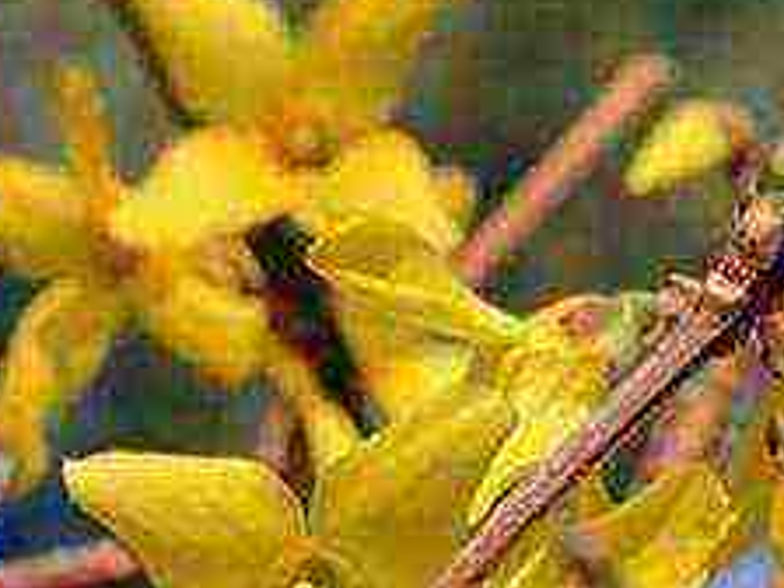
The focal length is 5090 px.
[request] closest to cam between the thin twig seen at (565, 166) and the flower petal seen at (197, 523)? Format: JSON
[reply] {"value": "flower petal"}
